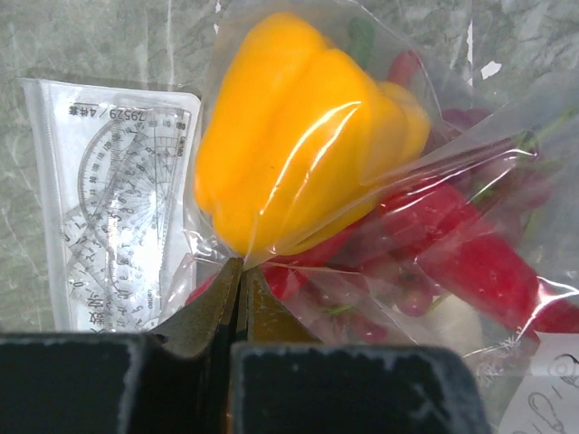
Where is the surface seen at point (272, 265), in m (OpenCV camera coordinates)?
(-0.007, 0.018, 0.149)

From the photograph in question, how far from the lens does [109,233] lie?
0.199 metres

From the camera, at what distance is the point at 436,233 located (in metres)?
0.176

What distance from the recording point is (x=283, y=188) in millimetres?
117

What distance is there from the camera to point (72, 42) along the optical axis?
0.554 feet

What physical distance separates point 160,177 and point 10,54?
8.7 centimetres

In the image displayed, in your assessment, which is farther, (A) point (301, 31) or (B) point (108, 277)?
(B) point (108, 277)

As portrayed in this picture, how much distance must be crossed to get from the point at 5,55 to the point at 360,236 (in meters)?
0.182

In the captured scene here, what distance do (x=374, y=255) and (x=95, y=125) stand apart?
0.143 m

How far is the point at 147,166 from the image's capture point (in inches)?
7.43

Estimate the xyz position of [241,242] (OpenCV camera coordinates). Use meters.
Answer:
(-0.016, 0.009, 0.129)

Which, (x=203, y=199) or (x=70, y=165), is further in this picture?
(x=70, y=165)

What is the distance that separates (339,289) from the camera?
0.167 meters

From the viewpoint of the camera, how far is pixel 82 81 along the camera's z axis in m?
0.175

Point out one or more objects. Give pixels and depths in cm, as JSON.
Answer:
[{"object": "yellow pepper", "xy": [294, 127], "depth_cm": 11.3}, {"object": "protractor", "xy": [118, 209], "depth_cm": 19.5}]

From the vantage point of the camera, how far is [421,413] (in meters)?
0.031

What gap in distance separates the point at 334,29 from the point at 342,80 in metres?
0.076

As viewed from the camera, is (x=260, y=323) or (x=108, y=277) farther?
(x=108, y=277)
